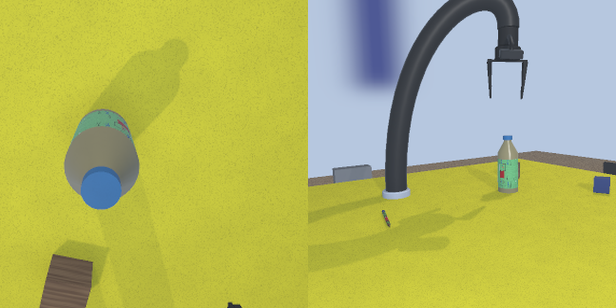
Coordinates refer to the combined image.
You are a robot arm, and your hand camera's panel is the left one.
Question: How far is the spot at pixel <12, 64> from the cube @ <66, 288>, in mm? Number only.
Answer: 281

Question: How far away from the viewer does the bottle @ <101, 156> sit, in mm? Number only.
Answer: 263

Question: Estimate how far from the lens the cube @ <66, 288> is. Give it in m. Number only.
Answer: 0.405

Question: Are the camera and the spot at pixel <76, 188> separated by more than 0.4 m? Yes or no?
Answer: No

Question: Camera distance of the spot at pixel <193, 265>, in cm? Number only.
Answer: 48.8

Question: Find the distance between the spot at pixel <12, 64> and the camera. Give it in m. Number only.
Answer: 0.380

